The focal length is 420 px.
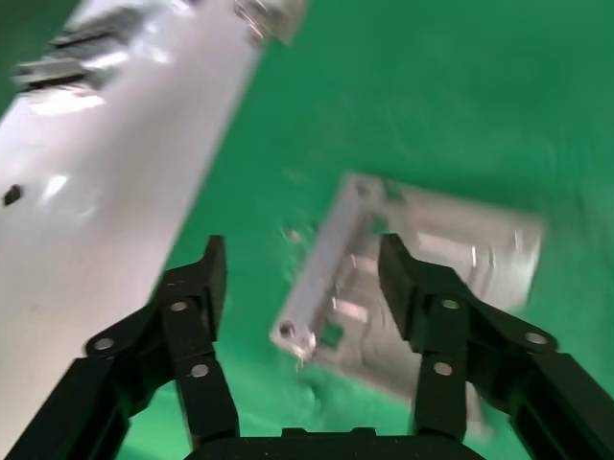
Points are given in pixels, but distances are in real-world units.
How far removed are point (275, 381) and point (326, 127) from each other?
0.583ft

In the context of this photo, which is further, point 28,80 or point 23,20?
point 23,20

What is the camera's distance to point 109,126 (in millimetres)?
521

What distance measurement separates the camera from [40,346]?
0.394 m

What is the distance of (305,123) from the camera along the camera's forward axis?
1.020ft

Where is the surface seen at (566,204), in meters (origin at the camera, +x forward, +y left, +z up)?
(0.248, -0.147, 0.014)

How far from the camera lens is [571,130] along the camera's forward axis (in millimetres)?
268

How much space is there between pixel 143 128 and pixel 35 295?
230 millimetres

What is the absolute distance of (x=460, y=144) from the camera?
10.95 inches

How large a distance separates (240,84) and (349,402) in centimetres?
40.1

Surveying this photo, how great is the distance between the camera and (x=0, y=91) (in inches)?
75.40

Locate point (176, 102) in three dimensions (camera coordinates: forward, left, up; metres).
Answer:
(0.515, 0.165, 0.161)

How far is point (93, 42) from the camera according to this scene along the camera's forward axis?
0.590 m

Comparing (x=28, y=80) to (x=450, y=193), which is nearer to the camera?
(x=450, y=193)

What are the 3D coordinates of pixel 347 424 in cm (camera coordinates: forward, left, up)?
(22.3, -2.1, -10.4)

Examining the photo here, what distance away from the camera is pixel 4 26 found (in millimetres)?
2203

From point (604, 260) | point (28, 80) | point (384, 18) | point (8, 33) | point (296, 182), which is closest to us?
point (604, 260)

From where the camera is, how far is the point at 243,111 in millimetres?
328

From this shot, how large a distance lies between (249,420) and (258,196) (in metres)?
0.142

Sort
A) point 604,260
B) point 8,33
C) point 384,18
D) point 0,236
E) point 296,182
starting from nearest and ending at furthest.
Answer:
point 604,260 → point 296,182 → point 384,18 → point 0,236 → point 8,33

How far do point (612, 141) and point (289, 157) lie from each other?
0.197 meters

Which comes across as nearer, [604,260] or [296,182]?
[604,260]

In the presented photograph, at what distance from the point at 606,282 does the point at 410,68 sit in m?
0.191
